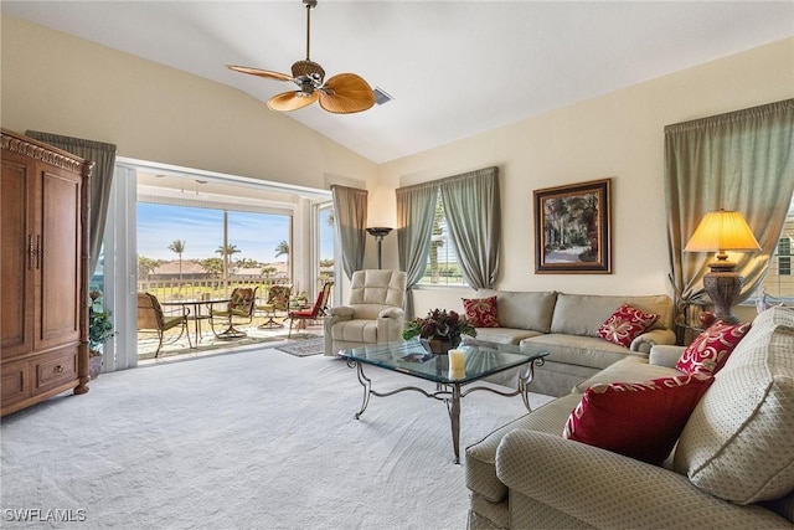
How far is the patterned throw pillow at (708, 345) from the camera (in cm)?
201.2
